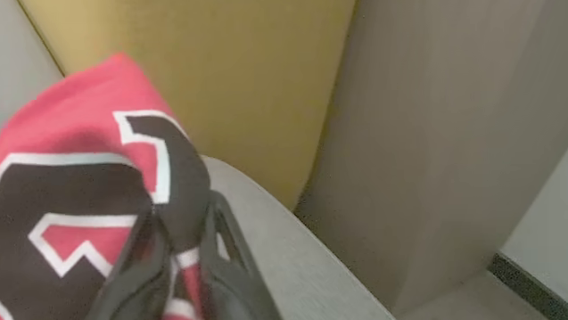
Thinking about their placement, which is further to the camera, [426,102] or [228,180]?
[426,102]

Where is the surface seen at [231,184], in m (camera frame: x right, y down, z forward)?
(-0.047, 0.022, 0.396)

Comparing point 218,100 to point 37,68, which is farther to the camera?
point 37,68

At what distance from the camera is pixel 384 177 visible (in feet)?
2.043

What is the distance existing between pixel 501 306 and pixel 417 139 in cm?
37.5

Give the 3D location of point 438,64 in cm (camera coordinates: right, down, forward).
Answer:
(15.9, -10.1, 51.6)

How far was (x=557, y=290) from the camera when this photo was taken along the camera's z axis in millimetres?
711

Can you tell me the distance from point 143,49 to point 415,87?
0.309 m

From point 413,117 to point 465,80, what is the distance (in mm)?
79

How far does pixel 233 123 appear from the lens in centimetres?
51.1

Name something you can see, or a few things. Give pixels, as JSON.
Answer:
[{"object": "big black number", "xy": [28, 215]}]

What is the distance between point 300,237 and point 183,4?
0.786 ft

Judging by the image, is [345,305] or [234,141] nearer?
[345,305]

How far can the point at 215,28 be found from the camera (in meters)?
0.433

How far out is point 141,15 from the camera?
1.346 ft

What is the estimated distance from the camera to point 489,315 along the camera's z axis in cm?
75.2

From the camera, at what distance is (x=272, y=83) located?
1.683 feet

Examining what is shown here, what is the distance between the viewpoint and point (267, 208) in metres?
0.380
